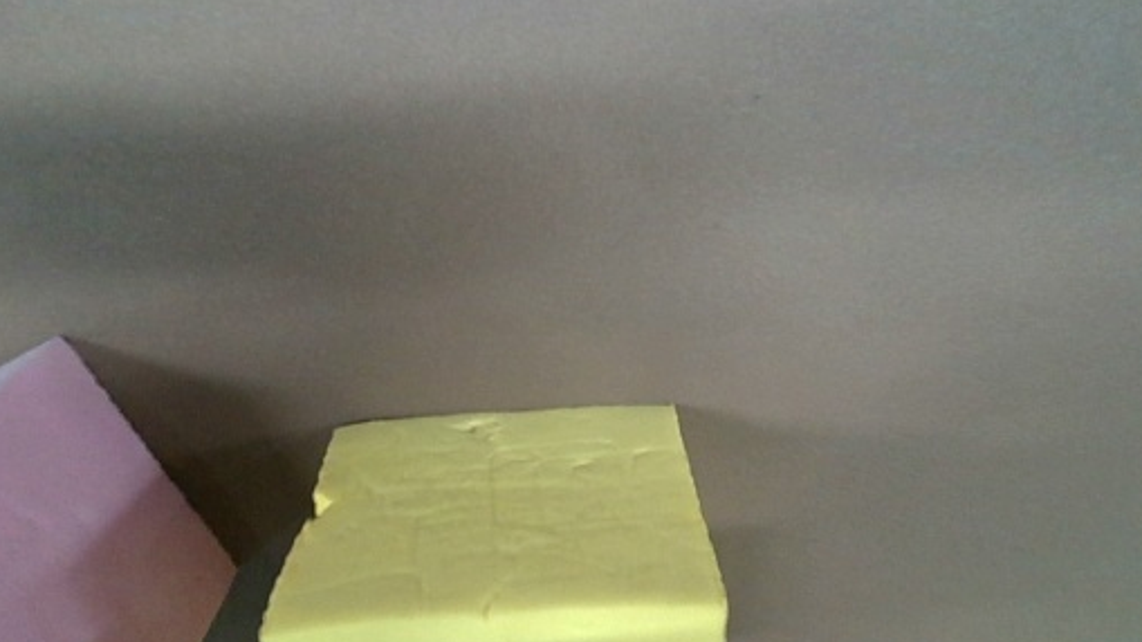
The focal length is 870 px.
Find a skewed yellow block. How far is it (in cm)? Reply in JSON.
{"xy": [492, 629], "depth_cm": 10.9}
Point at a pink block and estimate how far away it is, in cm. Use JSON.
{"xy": [34, 571], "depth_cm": 13.2}
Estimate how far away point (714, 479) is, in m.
0.170
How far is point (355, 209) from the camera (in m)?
0.150
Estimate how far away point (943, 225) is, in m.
0.150
